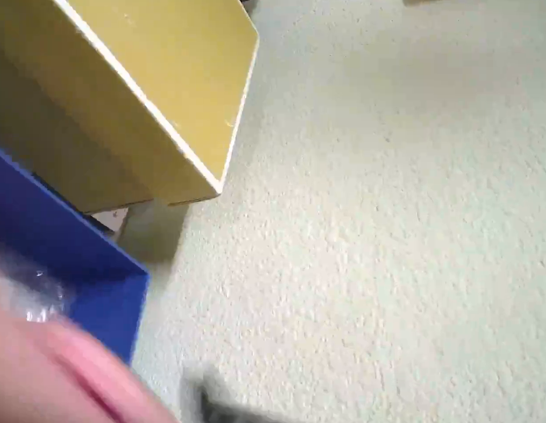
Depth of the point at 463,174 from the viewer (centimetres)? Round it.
Looks like 28 cm.

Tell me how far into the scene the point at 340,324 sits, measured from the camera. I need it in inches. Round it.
Depth: 10 in.

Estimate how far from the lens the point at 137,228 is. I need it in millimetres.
It's 368 mm away.

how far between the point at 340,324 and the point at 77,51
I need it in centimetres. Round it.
That's roughly 19 cm.

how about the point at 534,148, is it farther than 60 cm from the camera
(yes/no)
No

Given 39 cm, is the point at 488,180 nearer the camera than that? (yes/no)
Yes

